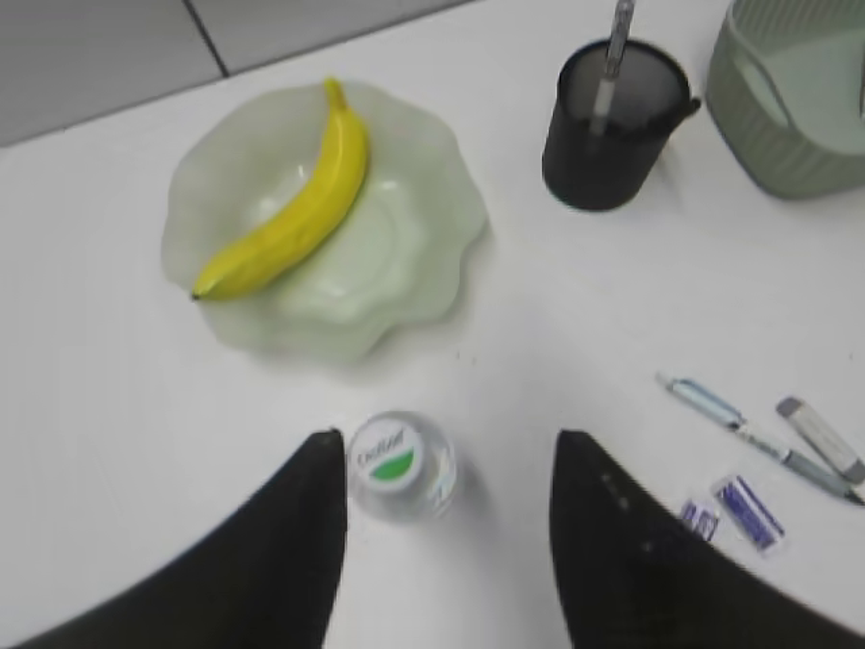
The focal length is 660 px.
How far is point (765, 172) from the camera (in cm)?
47.1
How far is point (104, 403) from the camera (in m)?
0.470
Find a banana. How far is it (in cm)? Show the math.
Pixel: (245, 267)
Edge pixels: (239, 297), (356, 115)
Size in the image = sqrt((356 - 239)**2 + (297 - 115)**2) = 216 px
Physical size ~ 15.5 cm
Distance from the camera = focal length * physical size / size in the image = 660 * 15.5 / 216 = 47.4 cm
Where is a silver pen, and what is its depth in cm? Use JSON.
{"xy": [689, 391], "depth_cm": 45.5}
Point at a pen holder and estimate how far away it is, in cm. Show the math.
Pixel: (592, 172)
Edge pixels: (553, 194), (658, 50)
Size in the image = sqrt((658 - 553)**2 + (194 - 50)**2) = 178 px
Physical size ~ 11.8 cm
Distance from the camera = focal length * physical size / size in the image = 660 * 11.8 / 178 = 43.8 cm
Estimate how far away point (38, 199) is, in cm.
52.0
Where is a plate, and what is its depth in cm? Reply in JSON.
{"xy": [385, 271], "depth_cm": 48.9}
